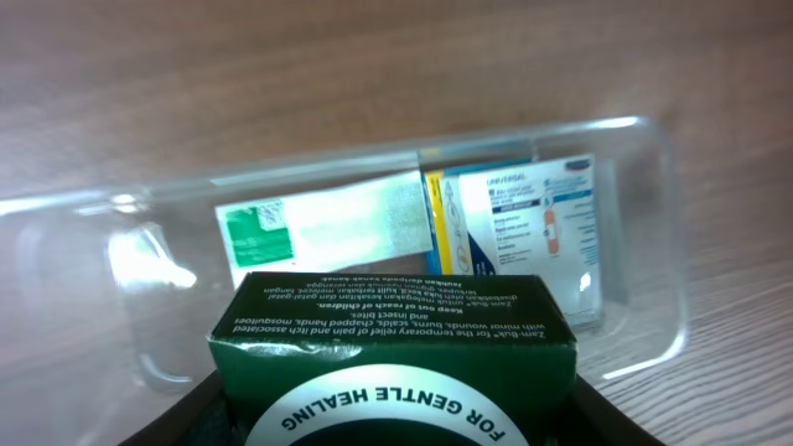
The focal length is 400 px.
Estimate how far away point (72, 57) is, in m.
0.234
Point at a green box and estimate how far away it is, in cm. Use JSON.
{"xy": [384, 359], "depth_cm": 6.6}
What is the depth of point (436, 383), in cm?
6.7
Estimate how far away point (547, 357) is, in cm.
6.6
